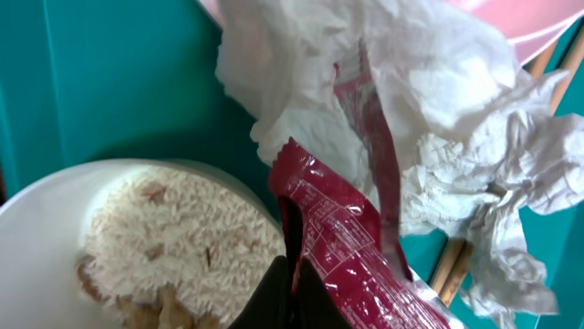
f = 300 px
Distance of the spot at pixel (x=154, y=188) from the lens? Answer in a sentence.
Answer:
The spot at pixel (x=154, y=188) sits 135 mm from the camera.
Can you estimate how far the spot at pixel (x=88, y=136) is from the spot at pixel (x=154, y=188)? Answer in a sentence.
Answer:
The spot at pixel (x=154, y=188) and the spot at pixel (x=88, y=136) are 39 mm apart.
Tell me the distance between the camera and the spot at pixel (x=120, y=135). Answer in a sentence.
Answer:
By my estimate, the spot at pixel (x=120, y=135) is 137 mm from the camera.
